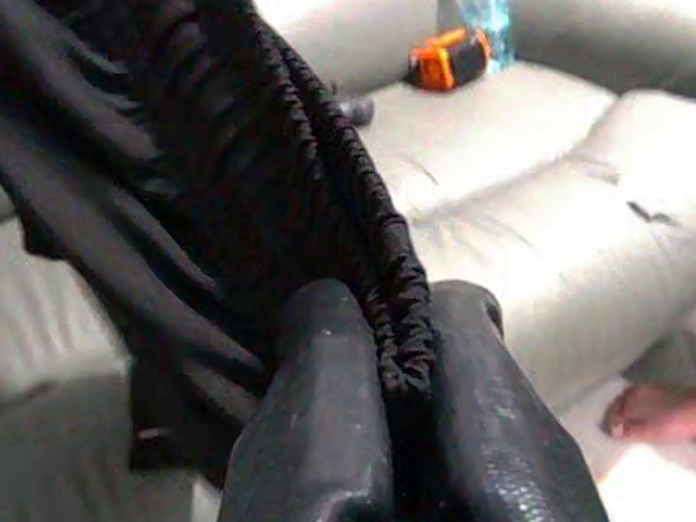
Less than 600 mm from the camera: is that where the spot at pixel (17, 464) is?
Yes

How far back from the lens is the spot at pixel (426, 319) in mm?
76 mm

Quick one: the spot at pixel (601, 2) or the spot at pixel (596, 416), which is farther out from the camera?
The spot at pixel (601, 2)

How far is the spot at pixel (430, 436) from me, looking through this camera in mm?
65 mm

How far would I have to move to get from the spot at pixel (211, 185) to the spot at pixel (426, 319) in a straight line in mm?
76 mm

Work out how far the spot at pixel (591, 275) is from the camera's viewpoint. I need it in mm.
638 mm

